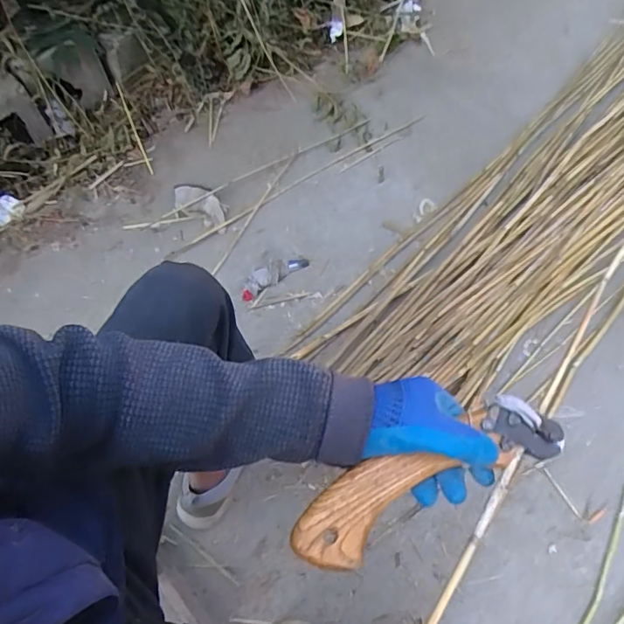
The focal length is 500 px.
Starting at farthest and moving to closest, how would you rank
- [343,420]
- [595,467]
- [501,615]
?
[595,467], [501,615], [343,420]

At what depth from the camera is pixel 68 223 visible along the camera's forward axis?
1.15m

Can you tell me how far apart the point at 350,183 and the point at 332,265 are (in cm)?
23.7

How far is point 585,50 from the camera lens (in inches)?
56.41

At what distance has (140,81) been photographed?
133.1 cm

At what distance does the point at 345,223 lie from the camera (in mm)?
1178

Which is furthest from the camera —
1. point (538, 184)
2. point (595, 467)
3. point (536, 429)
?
point (538, 184)

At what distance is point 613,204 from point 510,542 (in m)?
0.74

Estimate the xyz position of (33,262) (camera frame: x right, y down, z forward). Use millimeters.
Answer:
(-618, -110, 1116)

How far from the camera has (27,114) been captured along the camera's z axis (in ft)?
3.83

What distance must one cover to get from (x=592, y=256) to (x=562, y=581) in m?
0.62

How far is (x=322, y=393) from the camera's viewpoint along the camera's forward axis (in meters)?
0.36

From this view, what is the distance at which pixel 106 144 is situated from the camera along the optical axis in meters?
1.23

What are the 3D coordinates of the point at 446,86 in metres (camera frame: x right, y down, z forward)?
(0.360, -0.604, 1.349)

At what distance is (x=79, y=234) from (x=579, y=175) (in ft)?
3.72

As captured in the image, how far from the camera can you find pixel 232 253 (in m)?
1.12

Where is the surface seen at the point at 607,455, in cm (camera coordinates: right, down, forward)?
(52.1, 25.3, 88.6)

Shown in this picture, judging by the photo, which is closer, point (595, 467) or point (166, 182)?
point (595, 467)

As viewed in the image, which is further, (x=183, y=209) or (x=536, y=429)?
(x=183, y=209)

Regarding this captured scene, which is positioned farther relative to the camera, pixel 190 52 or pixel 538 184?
pixel 190 52

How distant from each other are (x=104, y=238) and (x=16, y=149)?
0.28 m

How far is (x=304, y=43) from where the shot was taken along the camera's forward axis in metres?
1.37

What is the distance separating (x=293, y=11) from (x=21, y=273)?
37.25 inches
